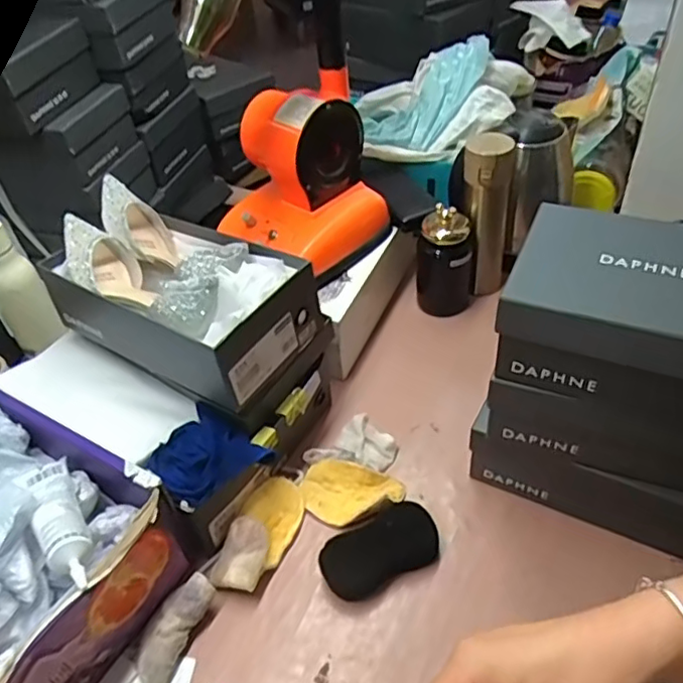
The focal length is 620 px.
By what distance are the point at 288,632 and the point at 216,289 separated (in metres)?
0.353

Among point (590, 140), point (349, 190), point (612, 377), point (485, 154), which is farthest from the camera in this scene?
point (590, 140)

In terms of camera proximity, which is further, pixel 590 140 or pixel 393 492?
pixel 590 140

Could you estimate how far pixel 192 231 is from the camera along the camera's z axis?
763mm

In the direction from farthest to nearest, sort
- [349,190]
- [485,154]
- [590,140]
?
[590,140], [349,190], [485,154]

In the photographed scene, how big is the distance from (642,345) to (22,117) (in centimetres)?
80.7

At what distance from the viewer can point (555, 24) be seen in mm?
1125

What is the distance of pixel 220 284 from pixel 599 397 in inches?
14.96

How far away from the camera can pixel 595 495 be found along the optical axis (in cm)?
63.1

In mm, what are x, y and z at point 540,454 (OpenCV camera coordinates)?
(203, 115, 627)

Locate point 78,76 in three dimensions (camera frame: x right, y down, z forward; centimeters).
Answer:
(-38.5, -38.7, 89.8)

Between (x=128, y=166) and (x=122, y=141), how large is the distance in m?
0.040

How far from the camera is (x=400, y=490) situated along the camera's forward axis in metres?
0.710

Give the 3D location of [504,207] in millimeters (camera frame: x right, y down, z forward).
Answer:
(234, -193, 884)

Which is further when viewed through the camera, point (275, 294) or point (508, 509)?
point (508, 509)

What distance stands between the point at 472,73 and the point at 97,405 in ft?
2.453

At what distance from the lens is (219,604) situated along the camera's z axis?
636 mm

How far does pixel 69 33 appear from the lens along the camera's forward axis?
866mm

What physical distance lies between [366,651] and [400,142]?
0.716 m

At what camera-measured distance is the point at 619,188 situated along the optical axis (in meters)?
1.000

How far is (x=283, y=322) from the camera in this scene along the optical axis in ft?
2.120

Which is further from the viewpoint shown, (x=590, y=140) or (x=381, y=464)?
(x=590, y=140)

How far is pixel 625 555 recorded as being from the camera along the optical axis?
640 millimetres
